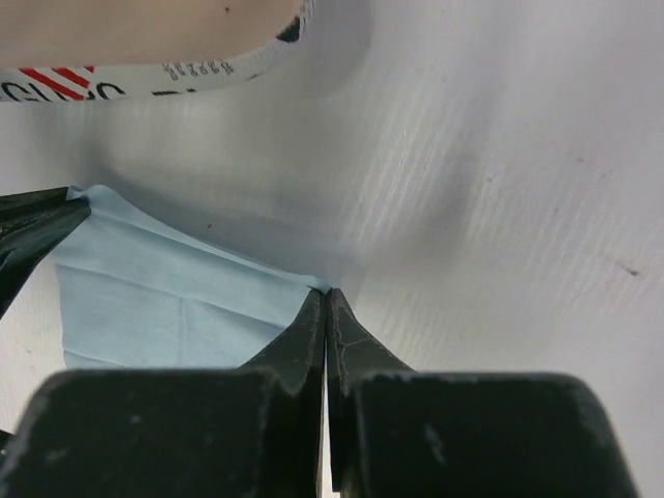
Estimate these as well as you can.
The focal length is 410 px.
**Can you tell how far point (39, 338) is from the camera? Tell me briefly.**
Measured from the camera, point (39, 338) is 21 cm away.

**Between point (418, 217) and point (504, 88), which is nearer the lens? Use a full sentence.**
Measured from the camera, the closer of point (504, 88) and point (418, 217) is point (504, 88).

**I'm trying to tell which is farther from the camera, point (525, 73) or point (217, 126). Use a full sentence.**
In terms of distance to the camera, between point (525, 73) and point (217, 126) the larger belongs to point (217, 126).

